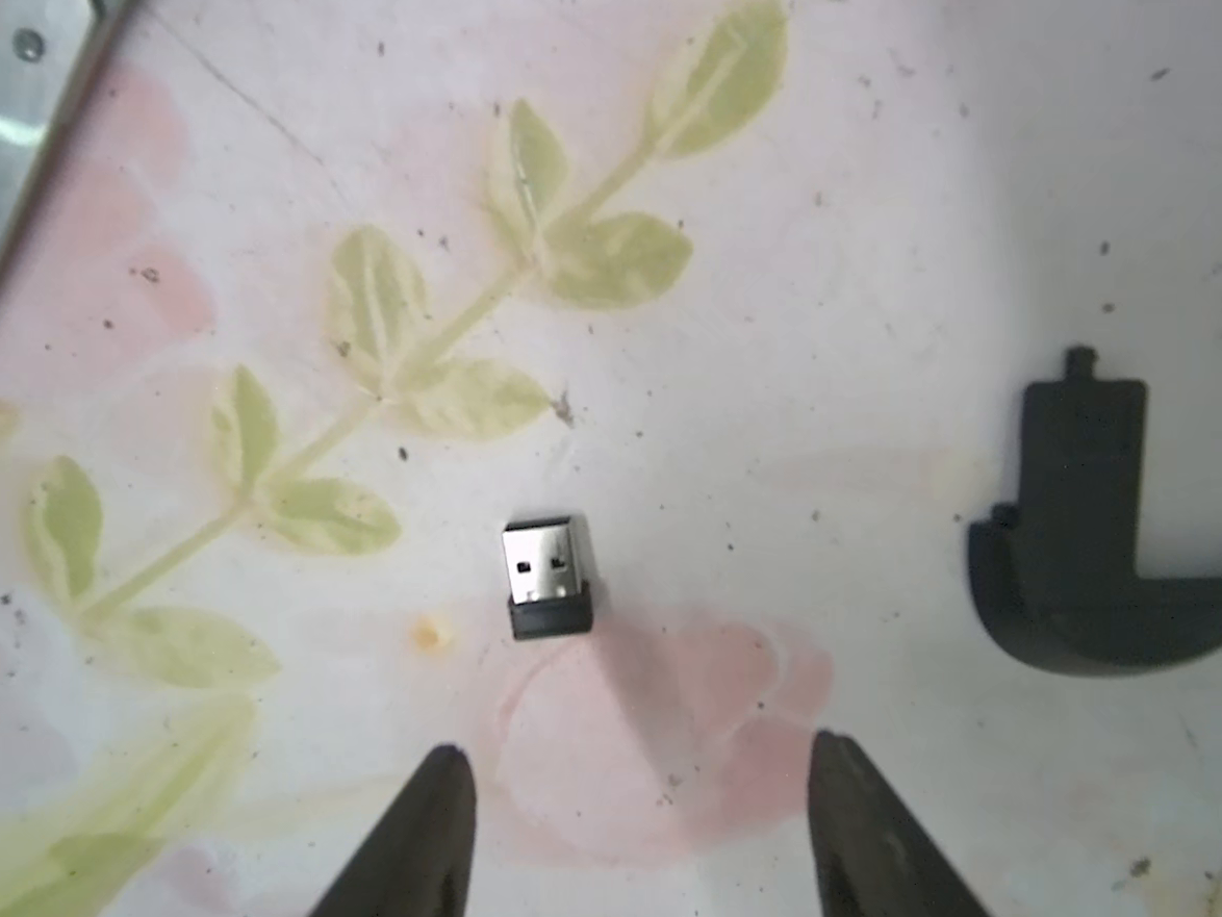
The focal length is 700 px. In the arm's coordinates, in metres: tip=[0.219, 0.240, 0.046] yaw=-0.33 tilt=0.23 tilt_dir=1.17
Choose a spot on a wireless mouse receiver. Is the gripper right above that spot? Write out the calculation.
Wireless mouse receiver: at (549, 574)
Going straight down, the gripper lands at: (635, 628)
Offset right in the image ~ -0.016 m
Offset up in the image ~ 0.012 m
Image right, in the arm's axes = (cos(yaw), sin(yaw)) = (cos(-0.33), sin(-0.33)) = (0.946, -0.324)
Image up, in the arm's axes = (-sin(yaw), cos(yaw)) = (0.324, 0.946)
Move = offset right * image right + offset up * image up = -0.016 * (0.946, -0.324) + 0.012 * (0.324, 0.946) = (-0.011, 0.017) m
Goal = tip + move = (0.219, 0.240) + (-0.011, 0.017) = (0.208, 0.257) m
Distance to move = sqrt((-0.011)**2 + 0.017**2) = 0.02025 m
Lined up (within 0.02 m)? 0.02025 >= 0.02, so no
